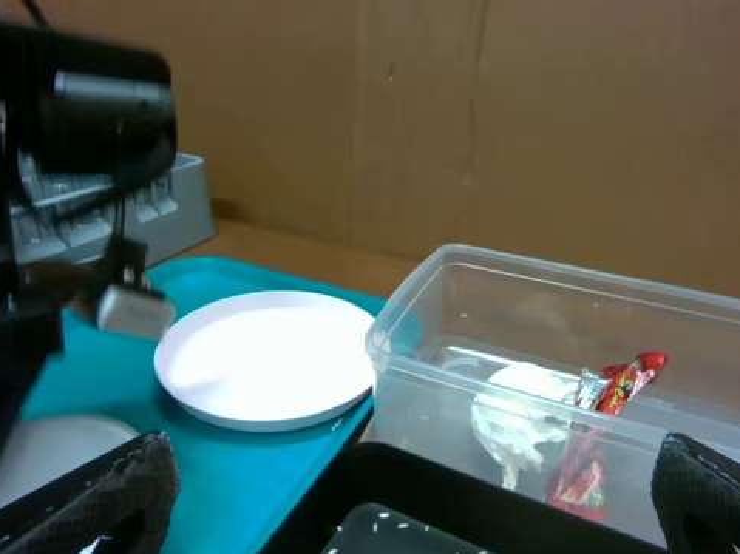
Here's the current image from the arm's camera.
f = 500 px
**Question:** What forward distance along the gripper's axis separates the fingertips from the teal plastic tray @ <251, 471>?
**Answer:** 6.6 in

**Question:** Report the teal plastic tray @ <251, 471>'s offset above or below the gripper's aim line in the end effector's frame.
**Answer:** 7.0 in down

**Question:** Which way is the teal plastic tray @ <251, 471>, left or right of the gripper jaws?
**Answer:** left

